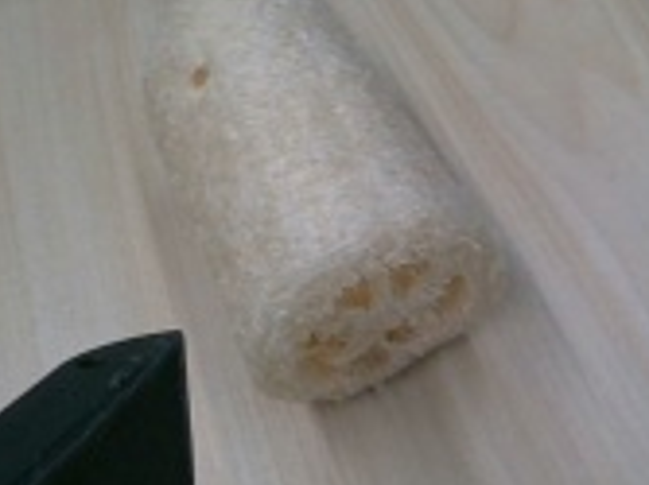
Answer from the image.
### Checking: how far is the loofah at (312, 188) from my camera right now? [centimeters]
about 14 centimeters

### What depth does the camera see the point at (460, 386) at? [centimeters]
about 17 centimeters

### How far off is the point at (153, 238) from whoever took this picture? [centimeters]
about 21 centimeters

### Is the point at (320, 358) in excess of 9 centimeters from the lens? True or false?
true

